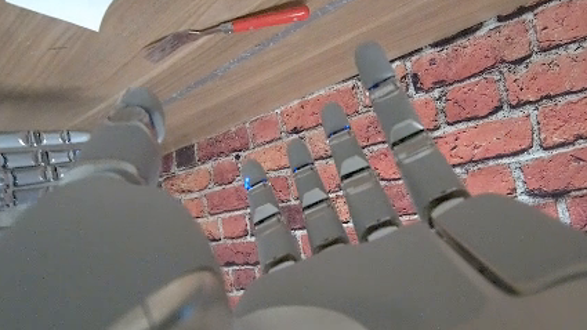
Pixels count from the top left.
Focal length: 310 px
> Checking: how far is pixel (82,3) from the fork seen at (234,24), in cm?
14.3 centimetres
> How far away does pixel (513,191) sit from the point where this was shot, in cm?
51.3 centimetres
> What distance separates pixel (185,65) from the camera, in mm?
436 millimetres
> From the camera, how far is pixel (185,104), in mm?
578 millimetres
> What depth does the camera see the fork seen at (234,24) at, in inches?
13.9 inches
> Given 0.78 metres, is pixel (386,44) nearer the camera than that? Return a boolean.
true
